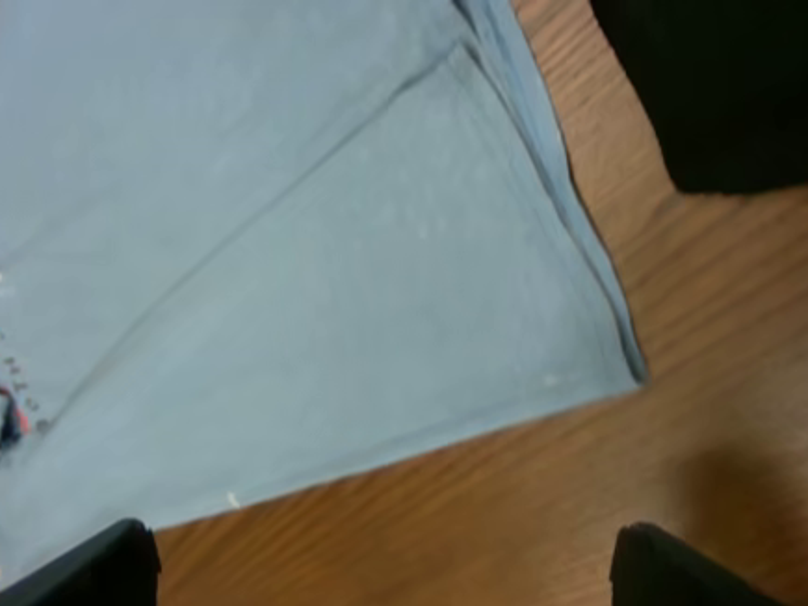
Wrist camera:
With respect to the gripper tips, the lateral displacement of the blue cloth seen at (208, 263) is 10.6 cm to the left.
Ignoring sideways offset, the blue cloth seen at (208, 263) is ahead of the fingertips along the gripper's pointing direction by 27.1 cm.
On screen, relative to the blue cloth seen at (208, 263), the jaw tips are lower.
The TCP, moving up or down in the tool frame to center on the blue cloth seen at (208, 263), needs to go 4.0 cm down.
